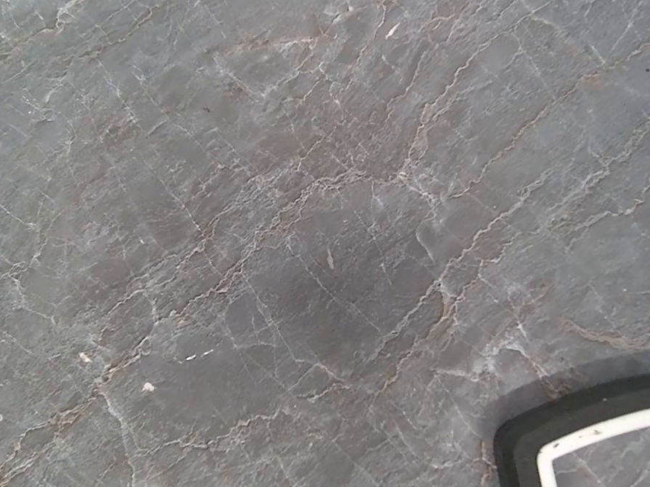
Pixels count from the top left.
### Point (127, 37) — depth?
Seen from the camera, point (127, 37) lies at a depth of 23.0 centimeters.

### Camera-to-point (566, 442) range?
In camera coordinates, point (566, 442) has a depth of 16.2 centimeters.

### What's the camera's distance to point (513, 69)?
Judging by eye, point (513, 69) is 21.2 centimeters from the camera.

### Estimate, in the real 3D scene, the distance from point (566, 442) to point (127, 37).
Point (566, 442) and point (127, 37) are 24.0 centimeters apart.

### Guess how far point (594, 484) is from the lens.
From where the picture was taken, point (594, 484) is about 17.1 centimeters away.

